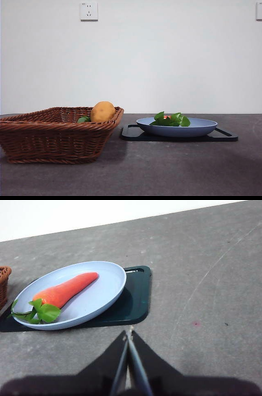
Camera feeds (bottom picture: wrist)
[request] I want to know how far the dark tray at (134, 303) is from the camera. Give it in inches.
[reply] 13.2in
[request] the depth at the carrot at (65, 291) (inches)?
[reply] 13.7in
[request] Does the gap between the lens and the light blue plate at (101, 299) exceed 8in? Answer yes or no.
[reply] yes
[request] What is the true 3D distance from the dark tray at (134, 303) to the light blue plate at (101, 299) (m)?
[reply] 0.059m
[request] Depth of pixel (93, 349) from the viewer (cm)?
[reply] 27.9cm
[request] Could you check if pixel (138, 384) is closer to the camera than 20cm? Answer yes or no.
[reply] yes
